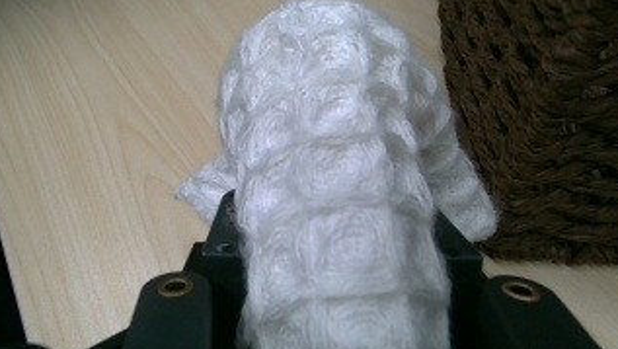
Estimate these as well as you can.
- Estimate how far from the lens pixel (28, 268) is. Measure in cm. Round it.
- 17 cm.
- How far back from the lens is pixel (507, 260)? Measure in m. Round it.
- 0.16 m.
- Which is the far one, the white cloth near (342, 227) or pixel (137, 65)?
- Pixel (137, 65).
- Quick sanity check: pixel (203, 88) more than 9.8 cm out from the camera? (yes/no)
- Yes.
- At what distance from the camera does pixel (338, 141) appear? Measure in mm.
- 75 mm.
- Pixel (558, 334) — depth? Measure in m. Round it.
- 0.06 m.
